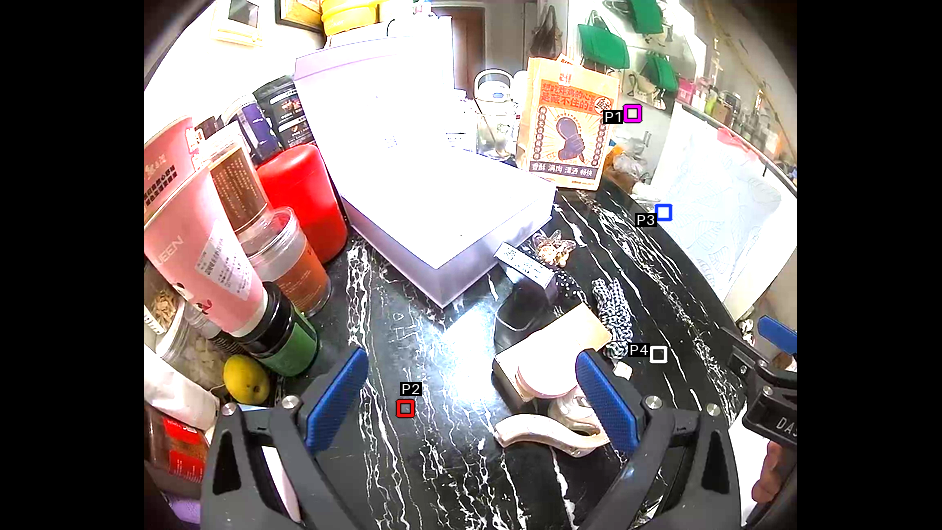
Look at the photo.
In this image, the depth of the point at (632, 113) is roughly 61.6 inches.
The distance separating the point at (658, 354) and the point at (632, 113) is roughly 95.8 inches.
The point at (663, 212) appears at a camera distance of 27.4 inches.
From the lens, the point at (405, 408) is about 7.6 inches away.
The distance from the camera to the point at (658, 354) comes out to 8.4 inches.
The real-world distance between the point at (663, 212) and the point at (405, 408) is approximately 38.7 inches.
